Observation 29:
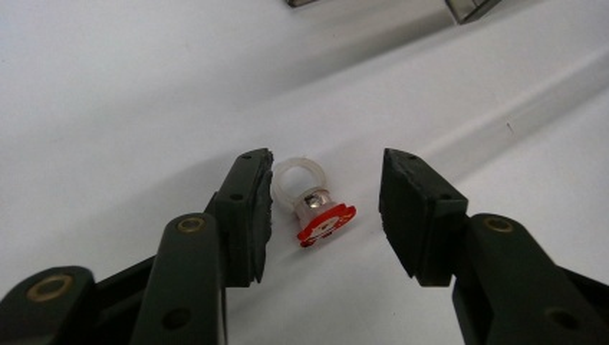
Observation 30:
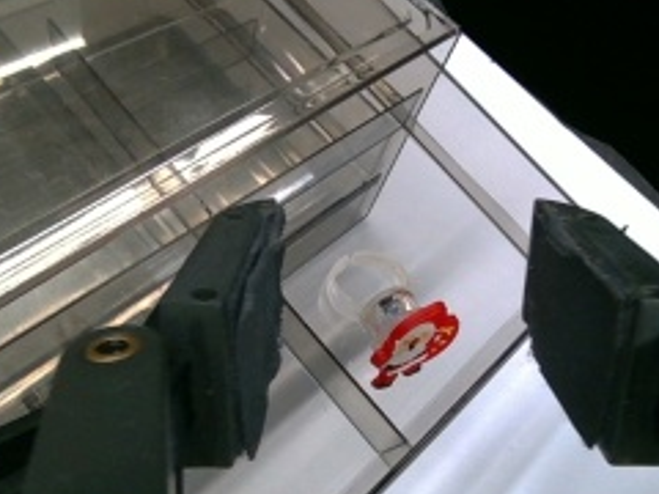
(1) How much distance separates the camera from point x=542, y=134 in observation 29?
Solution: The range from the camera to point x=542, y=134 in observation 29 is 16.7 cm.
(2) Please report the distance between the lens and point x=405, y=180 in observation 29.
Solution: Measured from the camera, point x=405, y=180 in observation 29 is 7.4 cm away.
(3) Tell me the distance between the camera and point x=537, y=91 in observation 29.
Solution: From where the picture was taken, point x=537, y=91 in observation 29 is about 17.3 cm away.
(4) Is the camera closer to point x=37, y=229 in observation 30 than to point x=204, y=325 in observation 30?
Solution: no
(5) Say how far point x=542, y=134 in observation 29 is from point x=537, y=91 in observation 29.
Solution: Point x=542, y=134 in observation 29 and point x=537, y=91 in observation 29 sit about 2.6 cm from each other.
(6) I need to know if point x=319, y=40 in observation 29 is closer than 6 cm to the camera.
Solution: no
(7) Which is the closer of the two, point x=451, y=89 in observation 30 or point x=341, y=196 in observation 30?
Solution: Between point x=341, y=196 in observation 30 and point x=451, y=89 in observation 30, the nearer to the camera turns out to be point x=451, y=89 in observation 30.
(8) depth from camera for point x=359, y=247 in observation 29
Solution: From the lens, point x=359, y=247 in observation 29 is about 12.9 cm away.
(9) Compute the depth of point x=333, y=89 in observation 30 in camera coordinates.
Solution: The distance between the lens and point x=333, y=89 in observation 30 is 14.3 cm.
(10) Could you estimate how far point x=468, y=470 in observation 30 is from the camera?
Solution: Looking through the camera, point x=468, y=470 in observation 30 is about 21.0 cm away.
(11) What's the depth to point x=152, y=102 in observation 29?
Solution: The photo places point x=152, y=102 in observation 29 at a depth of 12.1 cm.
